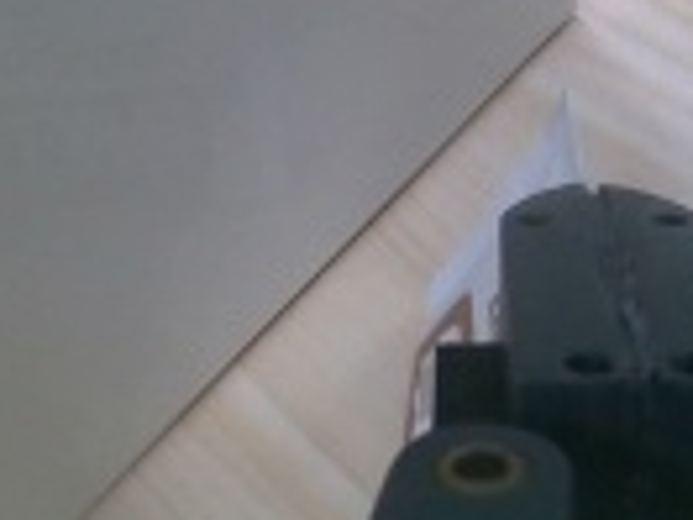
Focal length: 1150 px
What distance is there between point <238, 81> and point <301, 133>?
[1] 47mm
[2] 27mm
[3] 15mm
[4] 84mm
3
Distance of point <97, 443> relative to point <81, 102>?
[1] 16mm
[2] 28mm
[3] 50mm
3
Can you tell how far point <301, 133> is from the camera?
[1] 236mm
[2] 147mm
2
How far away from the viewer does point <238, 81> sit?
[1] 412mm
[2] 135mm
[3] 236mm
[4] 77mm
2
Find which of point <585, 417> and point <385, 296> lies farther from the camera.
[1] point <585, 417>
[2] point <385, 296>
2
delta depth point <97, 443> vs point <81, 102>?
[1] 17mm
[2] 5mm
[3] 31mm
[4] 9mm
3
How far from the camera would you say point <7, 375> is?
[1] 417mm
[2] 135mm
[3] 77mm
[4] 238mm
2
